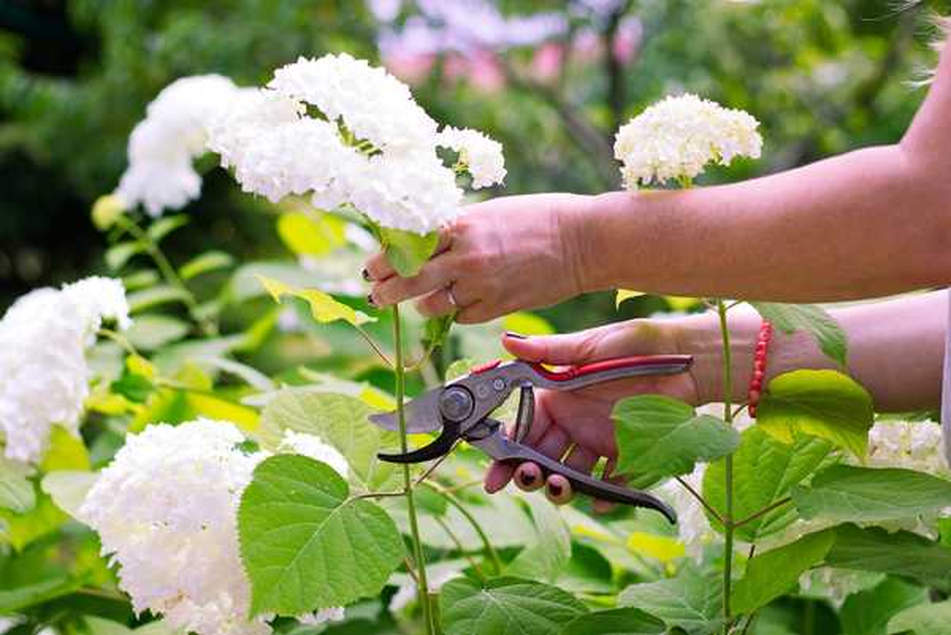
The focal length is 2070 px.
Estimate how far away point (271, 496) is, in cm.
126.2
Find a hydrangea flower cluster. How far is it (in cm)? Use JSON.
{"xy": [349, 146], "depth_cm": 122.9}
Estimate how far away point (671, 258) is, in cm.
122.9
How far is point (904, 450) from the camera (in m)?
1.402
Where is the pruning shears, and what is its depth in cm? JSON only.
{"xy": [492, 437], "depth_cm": 134.2}
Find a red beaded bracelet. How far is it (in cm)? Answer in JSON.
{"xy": [758, 366], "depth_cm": 140.1}
